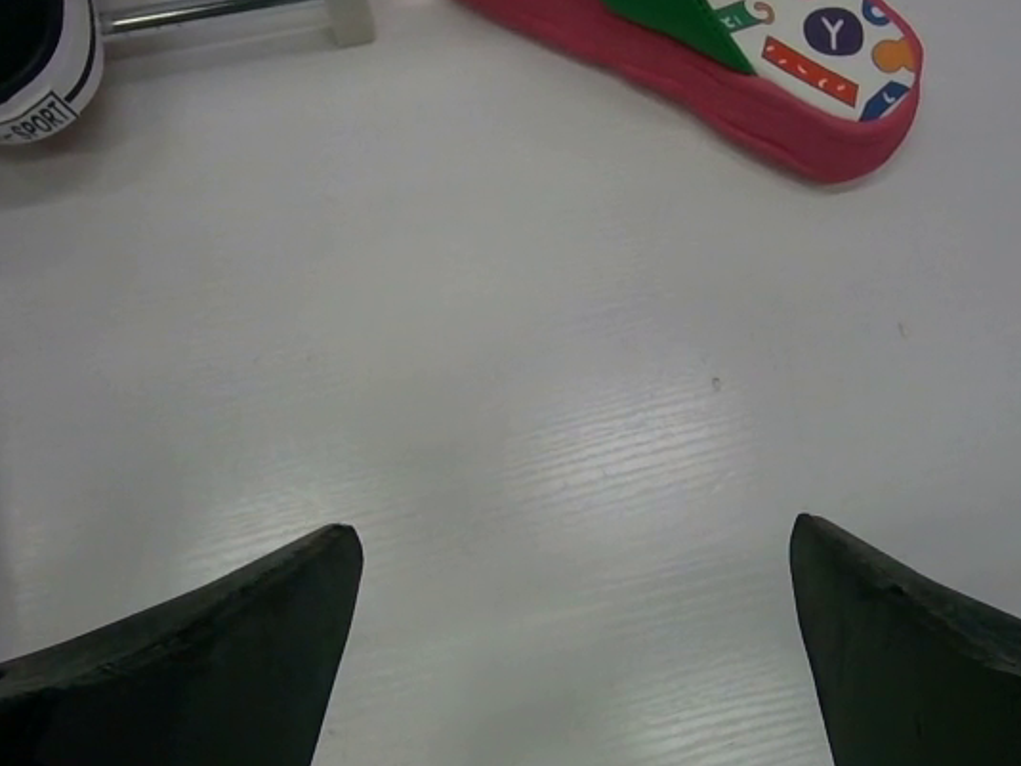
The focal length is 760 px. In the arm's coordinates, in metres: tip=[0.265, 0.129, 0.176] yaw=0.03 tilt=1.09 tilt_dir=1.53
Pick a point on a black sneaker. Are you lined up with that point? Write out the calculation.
Black sneaker: pixel (42, 27)
Spot straight below the gripper: (542, 575)
Gap right in the image ≈ -0.167 m
Gap up in the image ≈ 0.174 m
Image right, in the arm's axes = (cos(yaw), sin(yaw)) = (cos(0.03), sin(0.03)) = (1.000, 0.030)
Image up, in the arm's axes = (-sin(yaw), cos(yaw)) = (-0.030, 1.000)
Move = gap right · image right + gap up · image up = -0.167 · (1.000, 0.030) + 0.174 · (-0.030, 1.000) = (-0.172, 0.169) m
Target = tip + move = (0.265, 0.129) + (-0.172, 0.169) = (0.093, 0.298) m
Distance to move = √((-0.172)² + 0.169²) = 0.241 m
Lined up (within 0.02 m)? 0.241 ≥ 0.02, so no
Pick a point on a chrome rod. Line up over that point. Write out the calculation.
Chrome rod: pixel (123, 21)
Spot straight below the gripper: (542, 575)
Gap right in the image ≈ -0.165 m
Gap up in the image ≈ 0.211 m
Image right, in the arm's axes = (cos(yaw), sin(yaw)) = (cos(0.03), sin(0.03)) = (1.000, 0.030)
Image up, in the arm's axes = (-sin(yaw), cos(yaw)) = (-0.030, 1.000)
Move = gap right · image right + gap up · image up = -0.165 · (1.000, 0.030) + 0.211 · (-0.030, 1.000) = (-0.171, 0.206) m
Target = tip + move = (0.265, 0.129) + (-0.171, 0.206) = (0.094, 0.335) m
Distance to move = √((-0.171)² + 0.206²) = 0.268 m
Lined up before the move (within 0.02 m)? 0.268 ≥ 0.02, so no
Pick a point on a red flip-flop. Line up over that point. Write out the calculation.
Red flip-flop: pixel (800, 69)
Spot straight below the gripper: (542, 575)
Gap right in the image ≈ 0.103 m
Gap up in the image ≈ 0.200 m
Image right, in the arm's axes = (cos(yaw), sin(yaw)) = (cos(0.03), sin(0.03)) = (1.000, 0.030)
Image up, in the arm's axes = (-sin(yaw), cos(yaw)) = (-0.030, 1.000)
Move = gap right · image right + gap up · image up = 0.103 · (1.000, 0.030) + 0.200 · (-0.030, 1.000) = (0.097, 0.203) m
Target = tip + move = (0.265, 0.129) + (0.097, 0.203) = (0.362, 0.332) m
Distance to move = √(0.097² + 0.203²) = 0.225 m
Lined up before the move (within 0.02 m)? 0.225 ≥ 0.02, so no
